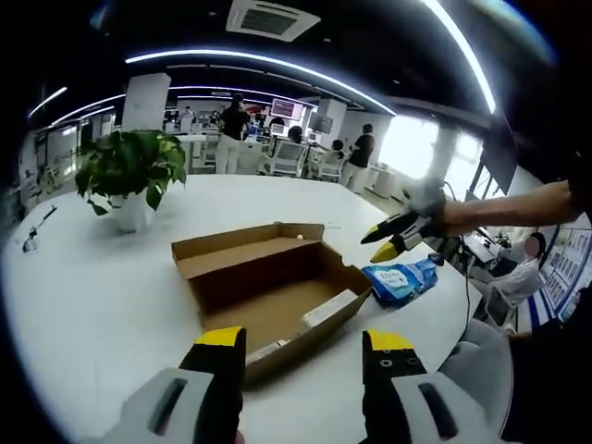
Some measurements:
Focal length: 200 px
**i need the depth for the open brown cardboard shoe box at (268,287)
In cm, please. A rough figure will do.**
It's 38 centimetres away.

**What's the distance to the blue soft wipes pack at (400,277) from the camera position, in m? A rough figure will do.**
Estimated at 0.47 metres.

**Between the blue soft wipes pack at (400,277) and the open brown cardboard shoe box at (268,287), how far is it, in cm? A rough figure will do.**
About 34 centimetres, straight-line.

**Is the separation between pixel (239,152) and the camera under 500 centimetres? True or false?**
true

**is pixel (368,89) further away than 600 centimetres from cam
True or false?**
false

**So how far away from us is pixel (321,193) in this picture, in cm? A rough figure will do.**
It's 104 centimetres away.

